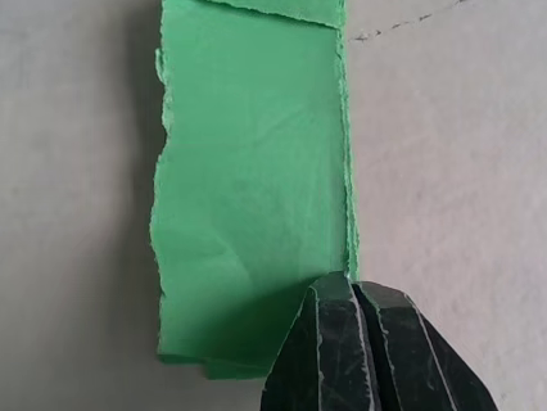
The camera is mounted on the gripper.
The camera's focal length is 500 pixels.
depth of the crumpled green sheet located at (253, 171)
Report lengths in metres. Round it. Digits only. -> 0.10
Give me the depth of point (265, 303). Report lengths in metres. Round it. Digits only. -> 0.10
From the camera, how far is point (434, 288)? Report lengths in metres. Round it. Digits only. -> 0.10
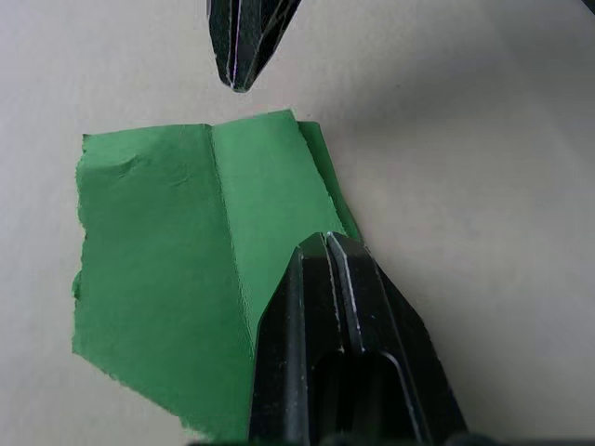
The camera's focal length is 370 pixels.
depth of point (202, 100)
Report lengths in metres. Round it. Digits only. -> 0.15
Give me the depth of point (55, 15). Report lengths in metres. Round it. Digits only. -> 0.20
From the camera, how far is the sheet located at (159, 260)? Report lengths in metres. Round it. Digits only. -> 0.11
